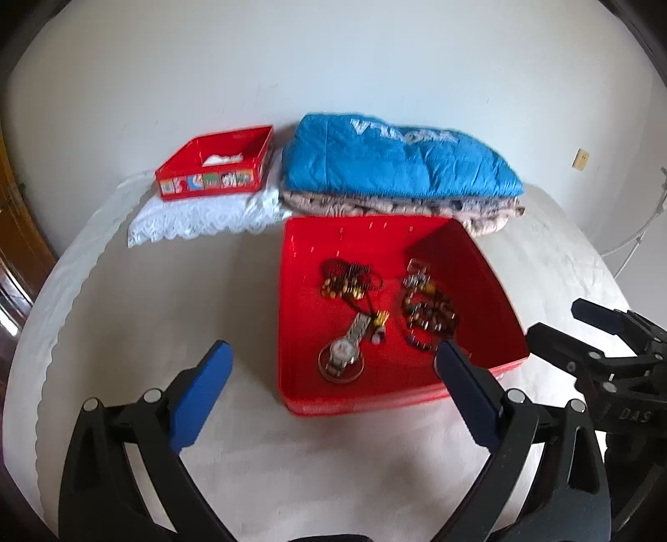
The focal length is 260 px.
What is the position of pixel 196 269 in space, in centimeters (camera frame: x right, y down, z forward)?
(-20.8, -0.7, 34.6)

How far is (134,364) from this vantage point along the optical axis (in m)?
0.235

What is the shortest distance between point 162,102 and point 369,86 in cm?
56.3

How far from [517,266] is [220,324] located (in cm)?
48.3

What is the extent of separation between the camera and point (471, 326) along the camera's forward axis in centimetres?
29.6

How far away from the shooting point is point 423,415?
0.224m

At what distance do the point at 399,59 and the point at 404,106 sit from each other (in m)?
0.135

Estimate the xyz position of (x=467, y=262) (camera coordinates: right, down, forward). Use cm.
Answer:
(18.4, -1.7, 32.2)

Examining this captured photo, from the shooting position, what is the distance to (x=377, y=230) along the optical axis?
35.6 cm

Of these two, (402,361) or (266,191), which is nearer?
(402,361)

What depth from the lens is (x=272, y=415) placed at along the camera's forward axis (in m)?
0.221

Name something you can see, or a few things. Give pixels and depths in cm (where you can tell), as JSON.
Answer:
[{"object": "pale bed", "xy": [175, 292], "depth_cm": 31.4}, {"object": "silver metal wristwatch", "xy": [343, 349], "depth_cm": 25.8}, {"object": "folded blue quilt", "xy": [396, 163], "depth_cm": 39.8}, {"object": "shallow square red plastic tray", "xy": [292, 316]}, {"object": "white lace cloth", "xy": [199, 217]}]

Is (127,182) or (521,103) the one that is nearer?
(521,103)

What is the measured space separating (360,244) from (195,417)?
0.327 metres

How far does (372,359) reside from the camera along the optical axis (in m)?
0.268

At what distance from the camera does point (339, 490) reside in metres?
0.172

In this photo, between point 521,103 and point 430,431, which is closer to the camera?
point 430,431

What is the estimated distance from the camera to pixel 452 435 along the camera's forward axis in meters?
0.206
